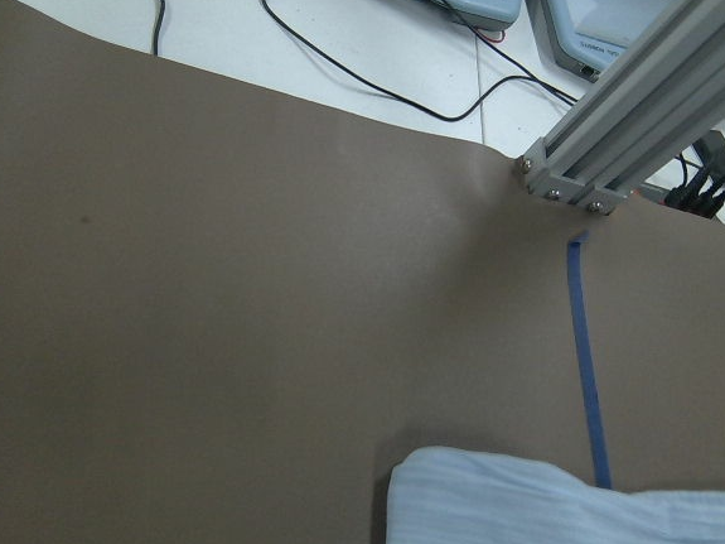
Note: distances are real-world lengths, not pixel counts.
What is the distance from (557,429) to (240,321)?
17.6cm

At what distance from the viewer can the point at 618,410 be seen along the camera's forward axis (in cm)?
33.0

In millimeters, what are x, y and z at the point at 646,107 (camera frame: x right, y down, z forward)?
(154, -89, 317)

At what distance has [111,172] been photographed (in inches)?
11.48

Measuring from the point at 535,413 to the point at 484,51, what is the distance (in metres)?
0.439

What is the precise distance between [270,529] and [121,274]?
0.131 meters

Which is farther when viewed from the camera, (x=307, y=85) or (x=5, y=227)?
(x=307, y=85)

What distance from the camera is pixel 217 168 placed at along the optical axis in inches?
12.33

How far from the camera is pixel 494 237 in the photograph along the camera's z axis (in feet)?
1.171

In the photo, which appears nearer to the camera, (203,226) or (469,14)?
(203,226)

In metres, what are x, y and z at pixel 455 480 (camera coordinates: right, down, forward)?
(0.044, 0.097, 0.274)

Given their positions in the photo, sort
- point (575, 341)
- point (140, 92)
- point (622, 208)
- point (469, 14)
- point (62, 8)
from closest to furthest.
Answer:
point (140, 92), point (575, 341), point (622, 208), point (62, 8), point (469, 14)

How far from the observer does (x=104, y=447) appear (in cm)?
23.7

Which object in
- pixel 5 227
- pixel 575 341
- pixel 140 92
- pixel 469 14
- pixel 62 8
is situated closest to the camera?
pixel 5 227

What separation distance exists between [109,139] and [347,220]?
129 mm

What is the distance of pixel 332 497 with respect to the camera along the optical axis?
258 mm

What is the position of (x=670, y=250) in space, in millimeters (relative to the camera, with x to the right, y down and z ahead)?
(215, -15, 407)

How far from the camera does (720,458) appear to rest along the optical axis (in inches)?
13.34

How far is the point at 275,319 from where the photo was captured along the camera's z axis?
0.286 m

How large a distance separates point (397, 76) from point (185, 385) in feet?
1.298

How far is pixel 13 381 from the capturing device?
9.30 inches

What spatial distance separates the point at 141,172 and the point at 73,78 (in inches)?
2.58

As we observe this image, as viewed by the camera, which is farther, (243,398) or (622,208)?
(622,208)
